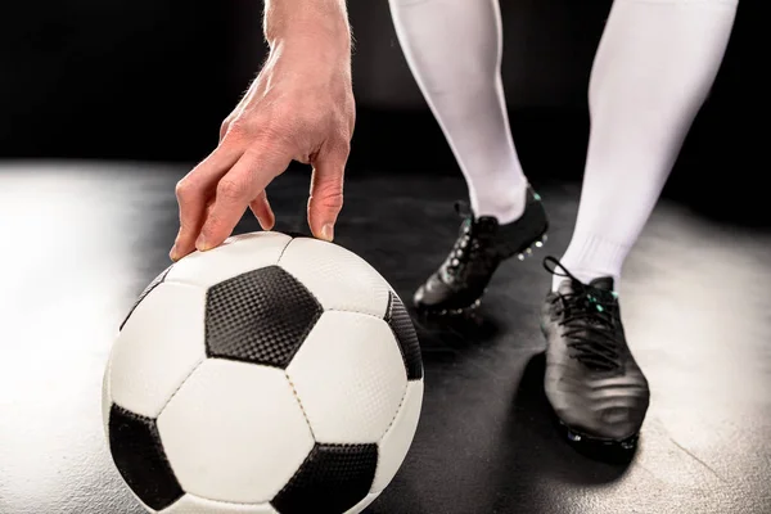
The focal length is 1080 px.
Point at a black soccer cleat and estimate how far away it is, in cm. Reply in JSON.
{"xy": [590, 365], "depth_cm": 100.5}
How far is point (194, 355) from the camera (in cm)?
72.0
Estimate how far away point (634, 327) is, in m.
1.21
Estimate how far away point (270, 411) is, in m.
0.70
